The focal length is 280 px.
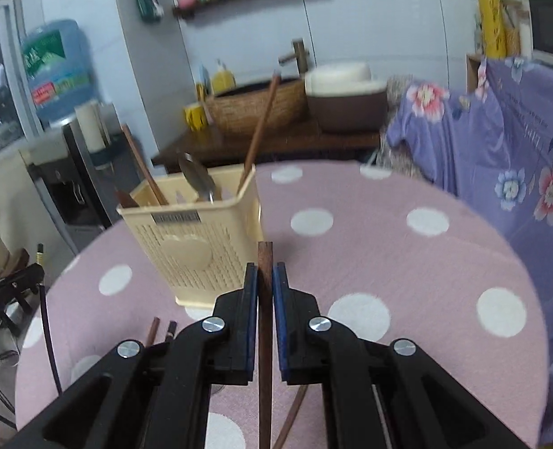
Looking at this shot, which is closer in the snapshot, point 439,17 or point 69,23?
point 69,23

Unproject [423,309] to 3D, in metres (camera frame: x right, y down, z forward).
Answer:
(0.166, 0.098, 0.268)

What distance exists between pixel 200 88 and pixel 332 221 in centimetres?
102.4

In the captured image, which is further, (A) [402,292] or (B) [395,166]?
(B) [395,166]

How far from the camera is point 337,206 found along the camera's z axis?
0.464 m

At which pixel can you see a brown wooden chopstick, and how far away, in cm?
[265,256], 12.3 cm

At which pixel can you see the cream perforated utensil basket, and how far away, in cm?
(193, 247), 26.6 cm

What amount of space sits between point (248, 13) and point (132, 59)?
539 millimetres

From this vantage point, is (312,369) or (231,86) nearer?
(312,369)

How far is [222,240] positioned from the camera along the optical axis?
25.2 centimetres

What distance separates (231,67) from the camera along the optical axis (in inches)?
43.20

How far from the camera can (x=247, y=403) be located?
22.4 centimetres

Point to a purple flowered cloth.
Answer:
(533, 162)

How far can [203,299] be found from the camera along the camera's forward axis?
329 mm

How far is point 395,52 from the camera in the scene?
2.966 ft

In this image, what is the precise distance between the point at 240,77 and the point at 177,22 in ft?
1.426

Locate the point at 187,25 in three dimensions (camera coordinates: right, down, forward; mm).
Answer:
(-412, -928, 994)

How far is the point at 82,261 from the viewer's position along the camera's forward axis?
46.4 centimetres

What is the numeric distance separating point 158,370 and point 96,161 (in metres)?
0.980

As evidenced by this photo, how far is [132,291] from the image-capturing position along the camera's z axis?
378 millimetres
